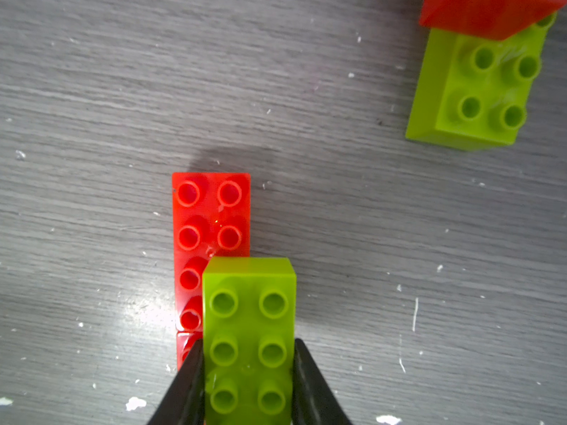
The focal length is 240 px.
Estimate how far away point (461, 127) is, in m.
0.090
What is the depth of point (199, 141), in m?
0.110
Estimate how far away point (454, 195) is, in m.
0.112
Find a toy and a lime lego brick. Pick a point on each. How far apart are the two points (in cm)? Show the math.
Toy: at (210, 195), depth ≈ 9.4 cm
Lime lego brick: at (248, 287), depth ≈ 7.7 cm
Difference in the image plane ≈ 3.2 cm
Depth difference = 9.4 − 7.7 = 1.7 cm
Straight-line distance = √(difference in the image plane² + depth difference²) = √(3.2² + 1.7²) = 3.6 cm
